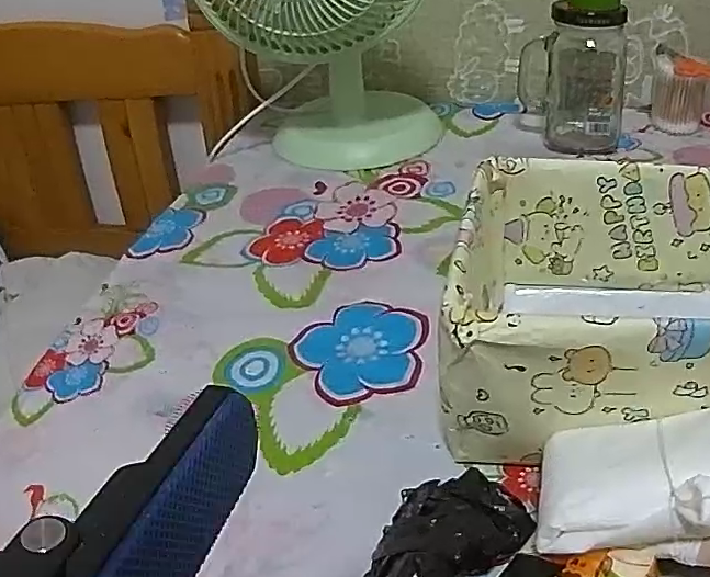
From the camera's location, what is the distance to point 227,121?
783 mm

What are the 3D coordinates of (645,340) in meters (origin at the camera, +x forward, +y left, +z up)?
(0.258, -0.117, -0.023)

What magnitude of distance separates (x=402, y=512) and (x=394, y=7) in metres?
0.402

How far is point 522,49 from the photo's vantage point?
2.222 feet

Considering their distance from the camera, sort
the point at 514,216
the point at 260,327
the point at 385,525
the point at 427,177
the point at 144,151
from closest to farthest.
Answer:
the point at 385,525, the point at 514,216, the point at 260,327, the point at 427,177, the point at 144,151

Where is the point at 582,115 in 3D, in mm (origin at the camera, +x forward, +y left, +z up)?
(584, -207, 159)

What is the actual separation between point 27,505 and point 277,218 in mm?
311

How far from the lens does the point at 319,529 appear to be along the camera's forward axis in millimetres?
308

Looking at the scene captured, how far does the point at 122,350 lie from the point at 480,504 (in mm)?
263

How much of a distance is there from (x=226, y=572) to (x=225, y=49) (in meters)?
0.590

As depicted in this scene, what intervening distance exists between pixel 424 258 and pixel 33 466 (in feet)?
0.998

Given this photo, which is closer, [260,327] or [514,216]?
[514,216]

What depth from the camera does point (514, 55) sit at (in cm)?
70.2

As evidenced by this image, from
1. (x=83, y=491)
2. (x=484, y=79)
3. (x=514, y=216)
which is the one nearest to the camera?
(x=83, y=491)

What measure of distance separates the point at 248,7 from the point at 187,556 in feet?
1.646

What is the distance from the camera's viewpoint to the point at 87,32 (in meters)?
0.767

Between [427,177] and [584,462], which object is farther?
[427,177]

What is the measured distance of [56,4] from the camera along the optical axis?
0.784 metres

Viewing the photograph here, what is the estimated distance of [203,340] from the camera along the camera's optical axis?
43.4cm

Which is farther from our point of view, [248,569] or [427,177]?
[427,177]

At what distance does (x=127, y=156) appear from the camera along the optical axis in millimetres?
859

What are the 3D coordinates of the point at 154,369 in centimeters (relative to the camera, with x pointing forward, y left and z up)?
(41.5, 12.9, -5.2)

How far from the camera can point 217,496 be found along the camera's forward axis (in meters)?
0.102
